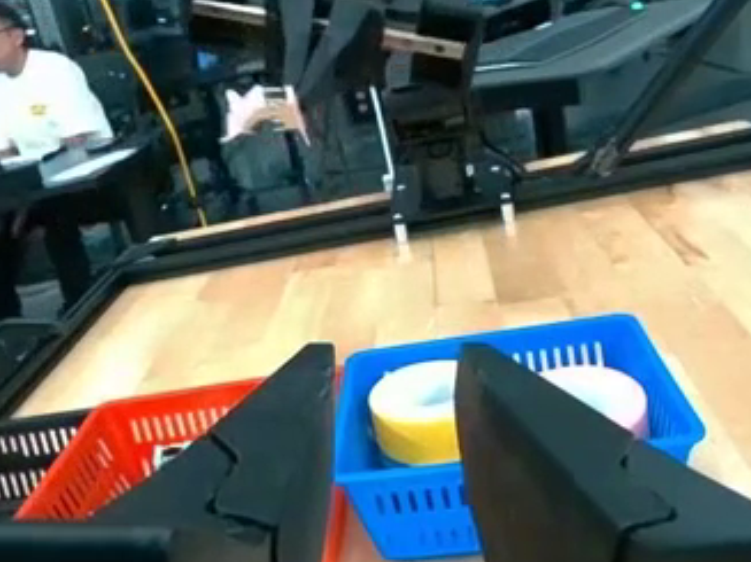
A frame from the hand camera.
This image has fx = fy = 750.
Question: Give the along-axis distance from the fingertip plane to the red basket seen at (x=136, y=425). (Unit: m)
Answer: Approx. 0.272 metres.

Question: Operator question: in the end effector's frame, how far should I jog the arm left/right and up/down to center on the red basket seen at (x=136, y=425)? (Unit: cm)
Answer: The gripper should go 11.9 centimetres left and 18.9 centimetres down.

